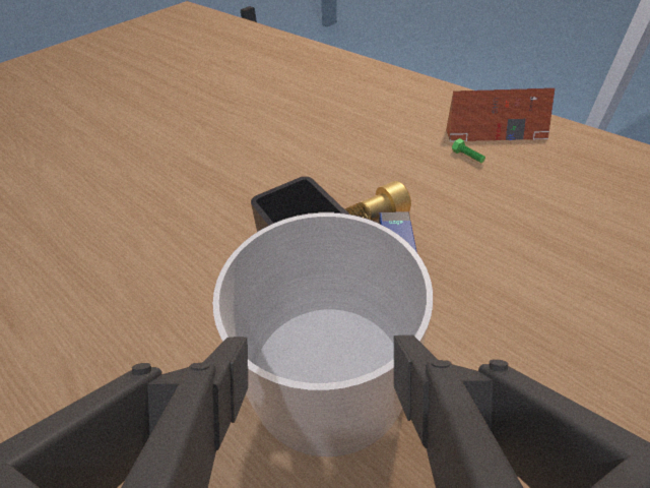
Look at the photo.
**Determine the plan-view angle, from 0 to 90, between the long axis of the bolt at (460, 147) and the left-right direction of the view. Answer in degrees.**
53

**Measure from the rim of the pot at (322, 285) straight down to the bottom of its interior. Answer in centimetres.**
9

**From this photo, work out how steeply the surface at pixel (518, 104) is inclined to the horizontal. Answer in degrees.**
62

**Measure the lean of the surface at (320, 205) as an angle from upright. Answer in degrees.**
0

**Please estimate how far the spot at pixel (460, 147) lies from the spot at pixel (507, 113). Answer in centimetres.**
7

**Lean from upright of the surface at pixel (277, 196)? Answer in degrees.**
1

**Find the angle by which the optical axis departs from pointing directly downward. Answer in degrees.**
44

